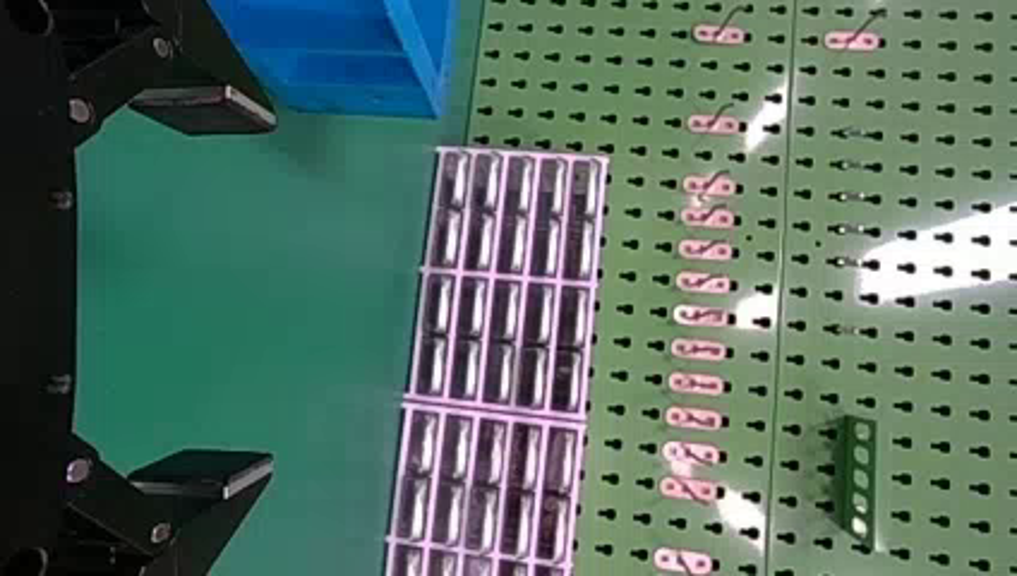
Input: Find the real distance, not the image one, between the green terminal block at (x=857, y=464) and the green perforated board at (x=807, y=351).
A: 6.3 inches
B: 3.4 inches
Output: A: 6.3 inches
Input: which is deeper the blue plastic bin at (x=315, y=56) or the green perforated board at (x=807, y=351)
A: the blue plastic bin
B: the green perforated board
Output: B: the green perforated board
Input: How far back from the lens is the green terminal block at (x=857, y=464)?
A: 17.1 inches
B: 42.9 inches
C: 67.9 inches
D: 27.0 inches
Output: D: 27.0 inches
